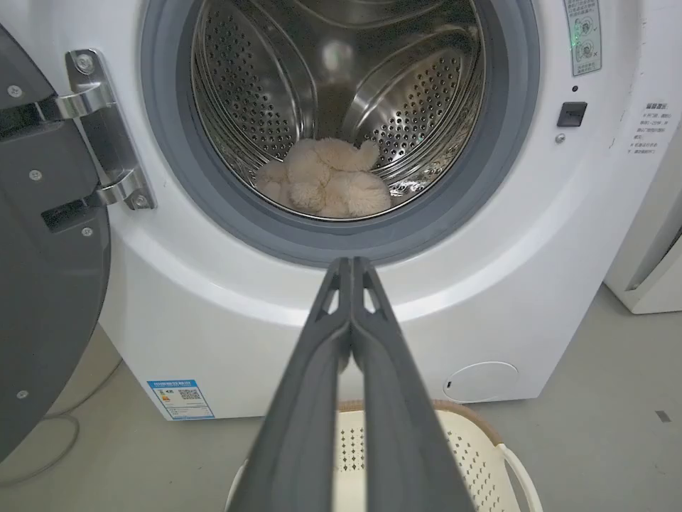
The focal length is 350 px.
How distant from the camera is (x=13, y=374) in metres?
0.290

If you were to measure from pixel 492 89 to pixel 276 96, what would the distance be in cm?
31.8

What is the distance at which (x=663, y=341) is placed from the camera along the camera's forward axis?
648mm

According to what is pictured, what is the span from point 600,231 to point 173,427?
0.683 meters

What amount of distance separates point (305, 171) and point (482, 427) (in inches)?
16.56

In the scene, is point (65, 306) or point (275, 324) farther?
point (275, 324)

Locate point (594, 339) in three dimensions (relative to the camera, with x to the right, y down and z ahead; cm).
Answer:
(51.4, 17.1, 66.7)

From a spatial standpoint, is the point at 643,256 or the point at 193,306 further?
the point at 643,256

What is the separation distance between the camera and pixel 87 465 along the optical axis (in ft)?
1.799

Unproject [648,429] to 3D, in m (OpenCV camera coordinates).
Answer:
(0.502, 0.285, 0.522)

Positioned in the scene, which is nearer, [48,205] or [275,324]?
[48,205]

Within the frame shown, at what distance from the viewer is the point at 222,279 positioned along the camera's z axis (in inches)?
16.00

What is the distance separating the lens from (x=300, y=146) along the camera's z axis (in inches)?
21.61

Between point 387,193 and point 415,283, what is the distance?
0.131 meters

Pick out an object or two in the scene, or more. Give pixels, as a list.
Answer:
- steel drum (418,107)

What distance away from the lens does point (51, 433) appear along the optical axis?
59.6 cm

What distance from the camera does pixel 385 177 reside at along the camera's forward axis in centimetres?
50.0

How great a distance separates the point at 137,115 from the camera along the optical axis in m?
0.297
